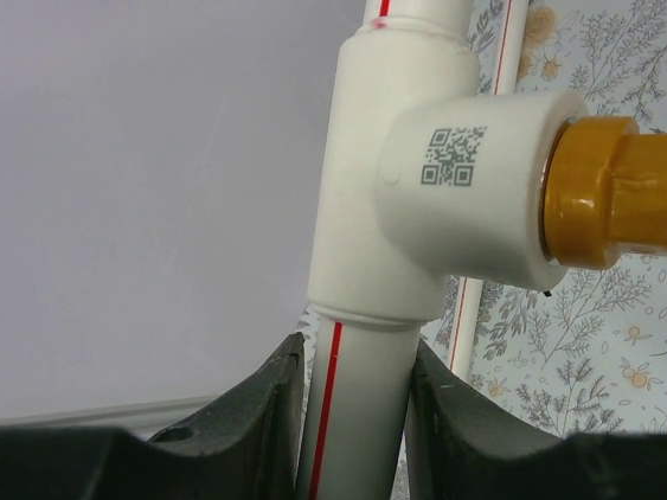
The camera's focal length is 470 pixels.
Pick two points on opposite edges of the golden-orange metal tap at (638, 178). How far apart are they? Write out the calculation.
Actual size ≈ 2.2 cm
Edge pixels: (638, 128), (638, 251)
Apparent size = 251 - 128 = 123 px
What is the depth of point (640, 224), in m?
0.076
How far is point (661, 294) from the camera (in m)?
0.395
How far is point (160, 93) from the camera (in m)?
0.437
